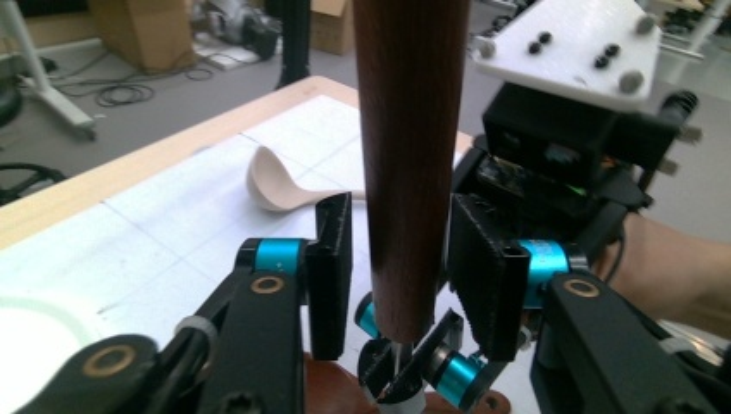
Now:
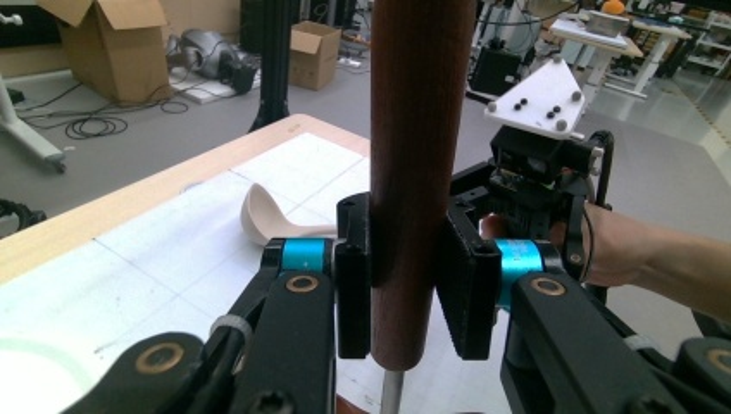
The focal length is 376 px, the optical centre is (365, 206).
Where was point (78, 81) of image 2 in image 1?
[106, 49]
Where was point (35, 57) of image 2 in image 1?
[65, 26]
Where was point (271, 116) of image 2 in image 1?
[291, 80]
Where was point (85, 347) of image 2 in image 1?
[89, 308]
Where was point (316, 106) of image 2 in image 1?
[339, 71]
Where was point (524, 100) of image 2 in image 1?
[546, 36]
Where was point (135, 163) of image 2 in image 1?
[161, 130]
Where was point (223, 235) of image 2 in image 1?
[230, 199]
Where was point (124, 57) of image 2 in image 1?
[148, 23]
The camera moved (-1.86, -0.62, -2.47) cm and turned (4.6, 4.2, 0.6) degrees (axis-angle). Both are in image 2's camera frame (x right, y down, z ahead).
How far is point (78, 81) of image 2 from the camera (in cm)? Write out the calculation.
Same point in image 1: (106, 49)
Lens distortion: small
Corrected for the turn = (106, 49) rotated by (-4.6, -4.2, -0.6) degrees = (70, 79)
Shift in x = 70 - 78 = -8 px, too small to triangulate
Estimated depth ≈ 209.9 cm
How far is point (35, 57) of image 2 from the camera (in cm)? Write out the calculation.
Same point in image 1: (65, 26)
Lens distortion: small
Corrected for the turn = (65, 26) rotated by (-4.6, -4.2, -0.6) degrees = (27, 55)
Shift in x = 27 - 35 = -8 px, too small to triangulate
Estimated depth ≈ 206.5 cm
